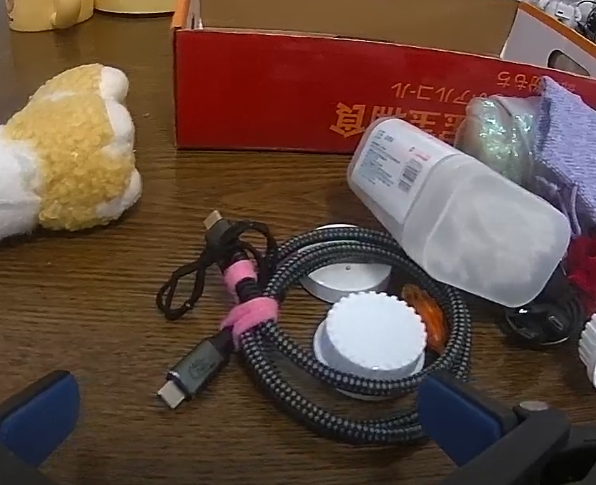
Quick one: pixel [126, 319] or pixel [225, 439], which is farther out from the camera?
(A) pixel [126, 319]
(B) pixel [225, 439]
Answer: (A)
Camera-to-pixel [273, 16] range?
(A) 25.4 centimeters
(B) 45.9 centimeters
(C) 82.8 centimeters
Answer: (B)
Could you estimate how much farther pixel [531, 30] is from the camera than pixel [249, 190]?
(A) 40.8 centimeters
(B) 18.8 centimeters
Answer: (B)
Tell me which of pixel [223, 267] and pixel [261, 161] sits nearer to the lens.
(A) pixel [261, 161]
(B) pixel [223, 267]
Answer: (B)
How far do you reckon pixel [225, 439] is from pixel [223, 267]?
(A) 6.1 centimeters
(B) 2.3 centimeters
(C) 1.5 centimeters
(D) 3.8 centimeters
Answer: (A)
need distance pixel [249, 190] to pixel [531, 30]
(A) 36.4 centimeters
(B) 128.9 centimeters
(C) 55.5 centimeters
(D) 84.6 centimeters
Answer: (A)
